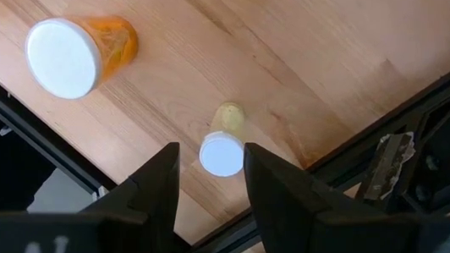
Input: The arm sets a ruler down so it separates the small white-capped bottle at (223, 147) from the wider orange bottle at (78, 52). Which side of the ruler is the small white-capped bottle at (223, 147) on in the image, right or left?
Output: right
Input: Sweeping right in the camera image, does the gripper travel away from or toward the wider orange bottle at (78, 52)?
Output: away from
